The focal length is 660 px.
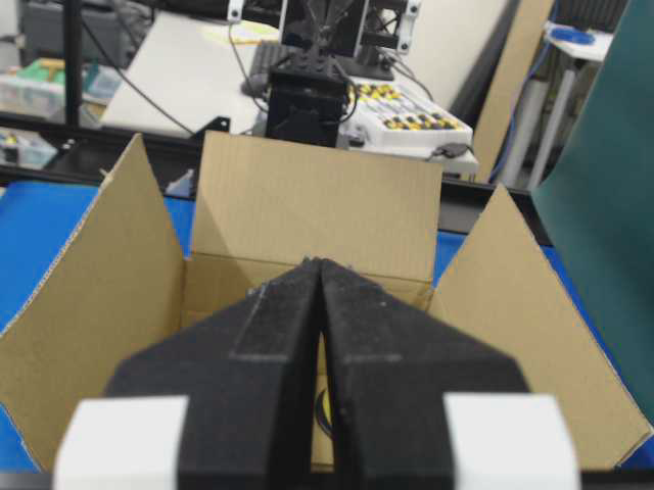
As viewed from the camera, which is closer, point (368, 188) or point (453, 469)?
point (453, 469)

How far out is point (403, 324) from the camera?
0.111m

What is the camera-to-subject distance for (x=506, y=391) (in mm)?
85

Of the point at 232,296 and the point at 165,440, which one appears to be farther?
the point at 232,296

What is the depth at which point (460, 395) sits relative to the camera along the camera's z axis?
3.33 inches

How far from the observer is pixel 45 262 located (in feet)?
2.100

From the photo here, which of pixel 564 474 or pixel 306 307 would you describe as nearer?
pixel 564 474

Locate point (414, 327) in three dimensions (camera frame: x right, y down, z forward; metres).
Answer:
(0.015, 0.012, 0.109)

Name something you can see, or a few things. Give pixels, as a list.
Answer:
- box [318,204]

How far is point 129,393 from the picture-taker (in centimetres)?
8.6

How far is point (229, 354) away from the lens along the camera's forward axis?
0.324 ft

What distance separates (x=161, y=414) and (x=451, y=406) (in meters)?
0.036

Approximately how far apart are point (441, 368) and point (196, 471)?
3.7 centimetres

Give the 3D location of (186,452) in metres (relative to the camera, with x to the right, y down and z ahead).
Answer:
(-0.016, 0.023, 0.078)

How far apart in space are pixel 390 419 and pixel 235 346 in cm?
3.0

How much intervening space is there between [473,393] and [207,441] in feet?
0.111

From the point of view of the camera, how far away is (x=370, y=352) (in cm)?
9.3

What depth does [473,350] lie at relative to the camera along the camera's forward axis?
9.6 centimetres
